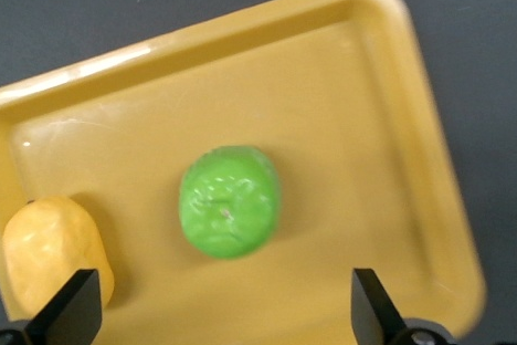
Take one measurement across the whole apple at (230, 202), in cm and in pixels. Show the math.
Real size: about 6.4 cm
Endpoints: (179, 202), (280, 202)
Size in pixels = 280 - 179 = 101 px
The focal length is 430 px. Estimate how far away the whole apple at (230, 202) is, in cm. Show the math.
Distance = focal length * real size / size in pixels = 430 * 6.4 / 101 = 27.2 cm
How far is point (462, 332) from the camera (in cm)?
29.4
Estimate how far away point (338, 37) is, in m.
0.316
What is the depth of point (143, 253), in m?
0.323
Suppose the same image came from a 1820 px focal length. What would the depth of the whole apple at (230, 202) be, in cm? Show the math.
Distance = focal length * real size / size in pixels = 1820 * 6.4 / 101 = 115.3 cm
